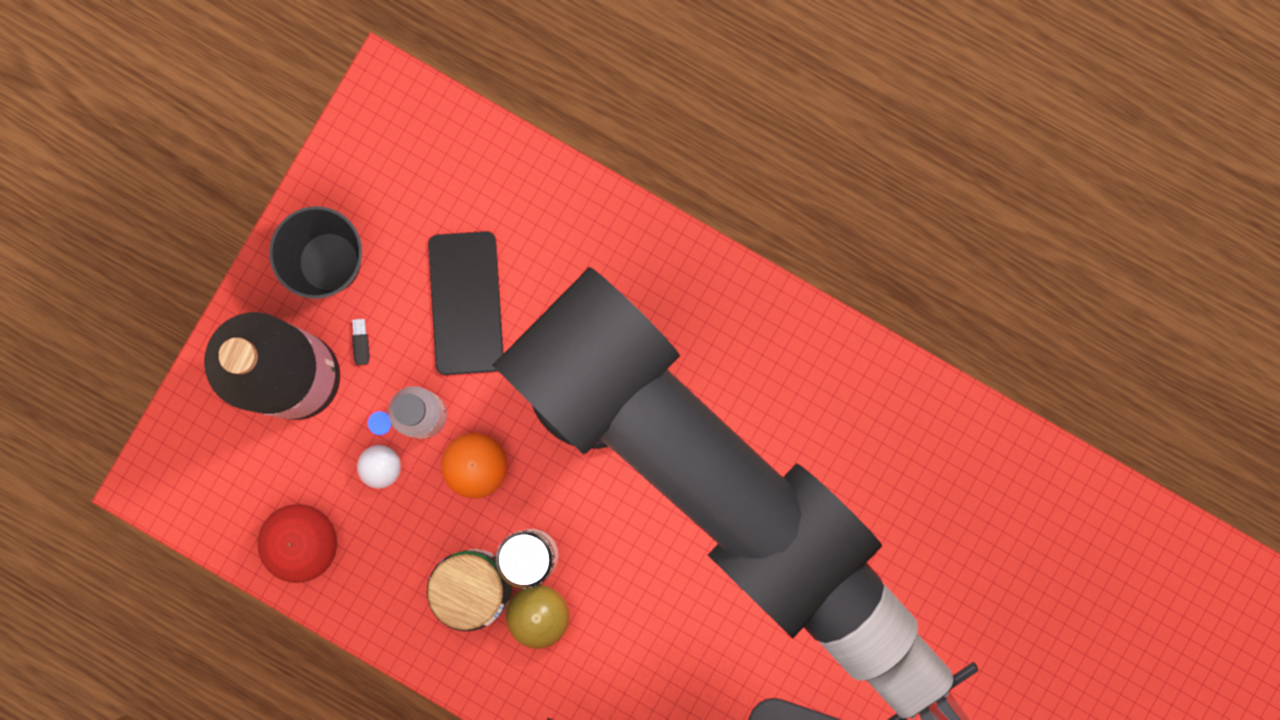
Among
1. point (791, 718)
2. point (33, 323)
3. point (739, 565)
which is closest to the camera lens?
point (739, 565)

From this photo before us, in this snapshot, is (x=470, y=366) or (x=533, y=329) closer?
(x=533, y=329)

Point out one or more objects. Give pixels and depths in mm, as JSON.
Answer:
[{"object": "jar", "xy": [467, 590], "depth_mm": 1985}, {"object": "phone", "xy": [465, 302], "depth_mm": 2105}]

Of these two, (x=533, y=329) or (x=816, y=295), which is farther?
(x=816, y=295)

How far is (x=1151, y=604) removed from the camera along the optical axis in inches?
82.38

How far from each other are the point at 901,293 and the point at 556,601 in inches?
45.33

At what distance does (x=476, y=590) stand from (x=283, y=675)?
111.7 centimetres

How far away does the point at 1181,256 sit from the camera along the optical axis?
120.21 inches

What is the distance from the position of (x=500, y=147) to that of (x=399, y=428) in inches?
12.35

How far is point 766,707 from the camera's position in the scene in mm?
2077

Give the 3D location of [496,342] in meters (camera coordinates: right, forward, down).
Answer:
(-0.143, 2.103, -0.017)

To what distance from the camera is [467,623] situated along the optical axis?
198.3 cm

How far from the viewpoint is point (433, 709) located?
3014mm

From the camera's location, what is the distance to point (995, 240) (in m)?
3.055

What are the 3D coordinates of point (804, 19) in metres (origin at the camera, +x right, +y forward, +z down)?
(0.239, 3.077, -0.495)

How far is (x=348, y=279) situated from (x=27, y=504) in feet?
3.712

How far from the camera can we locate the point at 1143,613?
209.2 centimetres

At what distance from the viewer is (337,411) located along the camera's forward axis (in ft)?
6.912
